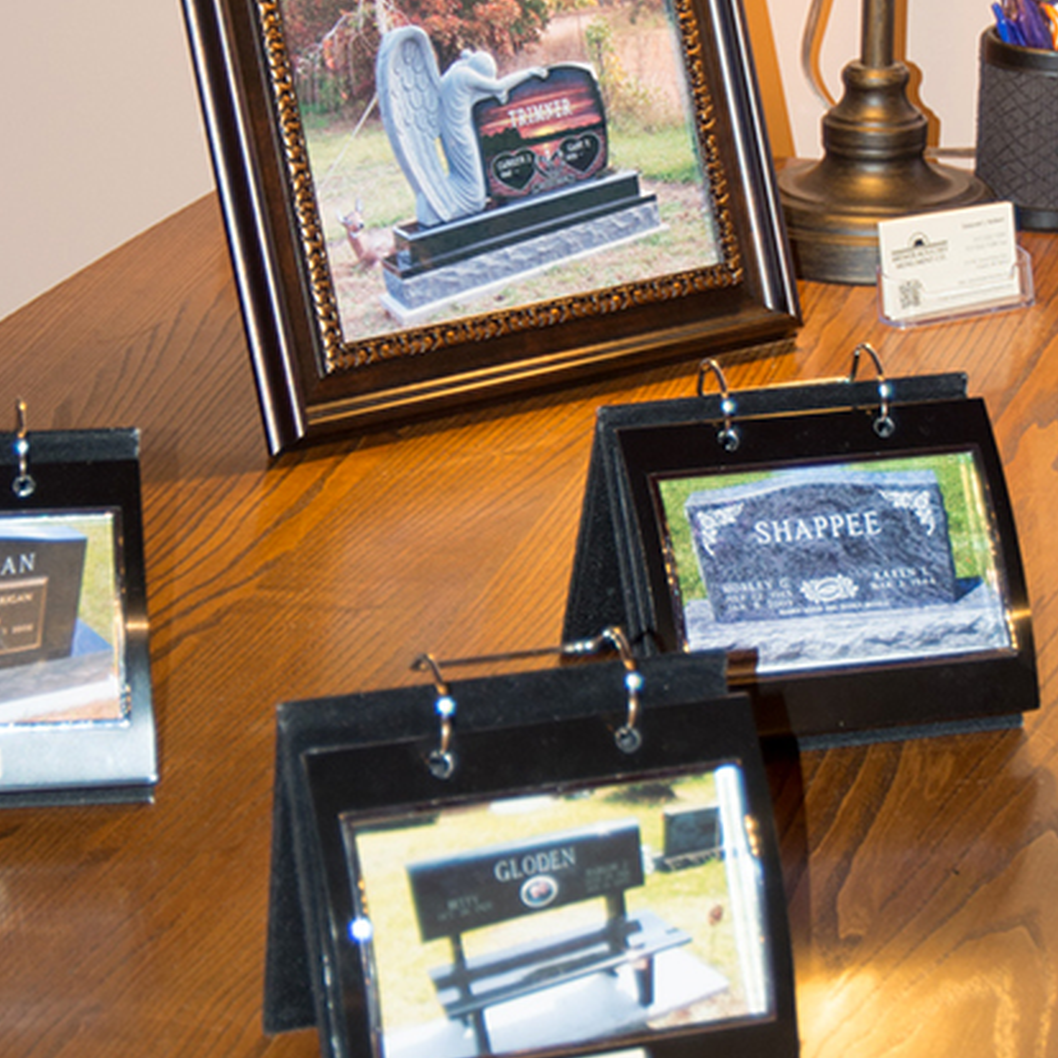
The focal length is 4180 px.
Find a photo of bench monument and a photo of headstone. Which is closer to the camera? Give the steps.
Photo of bench monument: pixel (558, 918), depth ≈ 145.9 cm
Photo of headstone: pixel (834, 568), depth ≈ 169.0 cm
Comparison: 145.9 < 169.0
Closer: photo of bench monument
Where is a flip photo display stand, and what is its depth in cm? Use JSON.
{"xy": [527, 893], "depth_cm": 145.6}
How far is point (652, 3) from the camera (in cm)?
205.1
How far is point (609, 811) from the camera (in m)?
1.467
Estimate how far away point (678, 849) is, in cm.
147.0
